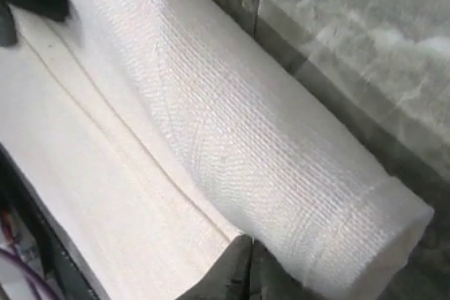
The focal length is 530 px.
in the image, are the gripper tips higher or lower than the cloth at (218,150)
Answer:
Lower.
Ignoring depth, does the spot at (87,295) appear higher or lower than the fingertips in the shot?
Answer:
Lower.
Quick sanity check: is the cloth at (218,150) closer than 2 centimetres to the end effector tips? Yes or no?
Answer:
No.
